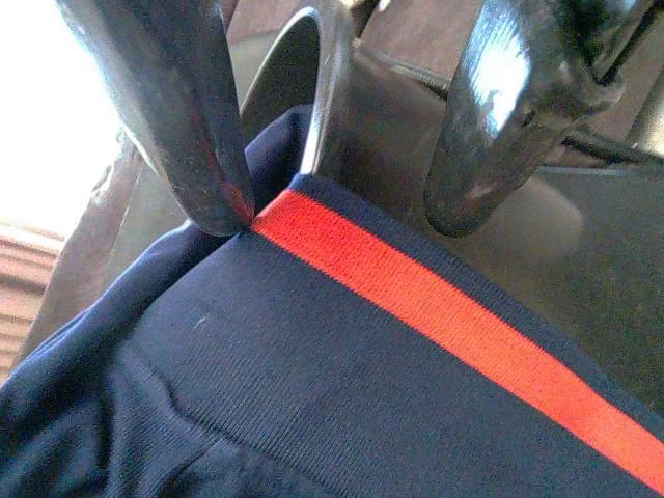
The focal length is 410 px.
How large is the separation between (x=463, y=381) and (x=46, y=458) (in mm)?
93

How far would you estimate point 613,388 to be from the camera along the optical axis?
0.105m

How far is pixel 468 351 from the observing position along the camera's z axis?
0.097m

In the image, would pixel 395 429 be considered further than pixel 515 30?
Yes

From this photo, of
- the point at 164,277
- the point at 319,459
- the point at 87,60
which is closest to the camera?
the point at 87,60

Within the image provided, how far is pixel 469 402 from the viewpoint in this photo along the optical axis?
93mm

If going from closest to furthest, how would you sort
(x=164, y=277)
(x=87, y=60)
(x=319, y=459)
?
(x=87, y=60)
(x=319, y=459)
(x=164, y=277)

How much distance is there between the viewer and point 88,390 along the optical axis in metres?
0.095

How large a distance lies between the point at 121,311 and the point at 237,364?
34 millimetres

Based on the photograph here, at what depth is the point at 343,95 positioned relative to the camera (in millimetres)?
114

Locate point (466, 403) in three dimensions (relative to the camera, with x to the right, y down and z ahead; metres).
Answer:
(0.031, 0.034, 0.093)

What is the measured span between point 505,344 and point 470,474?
3.0 centimetres

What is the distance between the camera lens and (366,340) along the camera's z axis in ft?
0.299

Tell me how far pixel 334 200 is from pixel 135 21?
0.178 feet

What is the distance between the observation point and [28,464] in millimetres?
89

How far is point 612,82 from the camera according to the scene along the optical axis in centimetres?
6.0

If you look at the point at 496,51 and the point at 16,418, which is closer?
the point at 496,51

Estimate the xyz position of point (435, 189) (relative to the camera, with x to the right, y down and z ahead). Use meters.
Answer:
(0.024, -0.015, 0.096)

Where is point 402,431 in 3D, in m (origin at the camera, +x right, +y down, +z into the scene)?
(0.015, 0.037, 0.086)

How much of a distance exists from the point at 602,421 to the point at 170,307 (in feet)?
0.363

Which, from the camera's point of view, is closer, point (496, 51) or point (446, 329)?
point (496, 51)

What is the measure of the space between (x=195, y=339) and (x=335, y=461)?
3.9 centimetres

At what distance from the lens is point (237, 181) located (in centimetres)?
8.3
